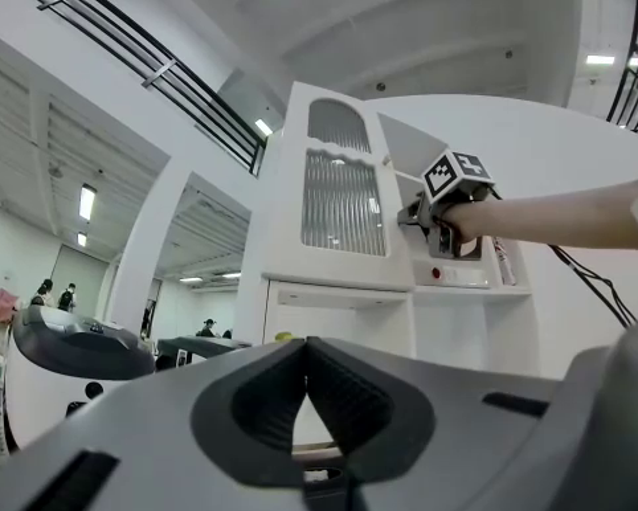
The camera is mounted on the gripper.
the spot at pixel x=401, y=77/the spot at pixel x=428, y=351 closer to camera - The spot at pixel x=428, y=351.
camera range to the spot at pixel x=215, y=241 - 10.5 feet.
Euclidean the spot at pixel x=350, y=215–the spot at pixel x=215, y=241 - 11.1 feet.
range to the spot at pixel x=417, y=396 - 0.2 feet.
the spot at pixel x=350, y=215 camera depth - 1.3 feet.
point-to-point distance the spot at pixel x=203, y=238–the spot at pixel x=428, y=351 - 11.4 feet.
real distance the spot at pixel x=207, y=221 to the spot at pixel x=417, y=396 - 10.1 feet.
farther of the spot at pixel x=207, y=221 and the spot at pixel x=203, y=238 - The spot at pixel x=203, y=238.
